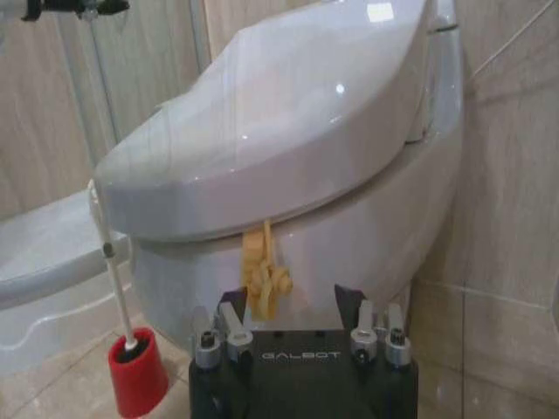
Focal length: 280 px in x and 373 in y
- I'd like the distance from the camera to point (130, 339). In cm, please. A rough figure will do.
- 59 centimetres
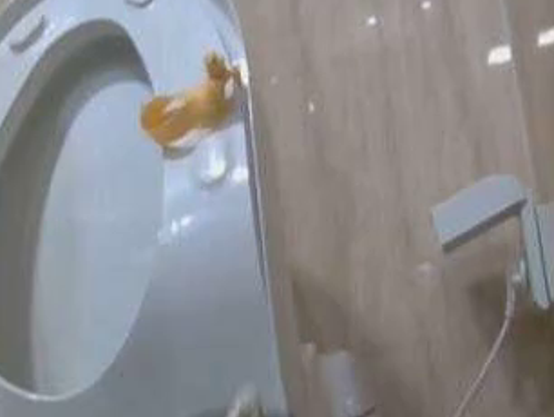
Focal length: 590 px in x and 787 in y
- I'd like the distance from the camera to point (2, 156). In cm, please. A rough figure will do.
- 64 centimetres
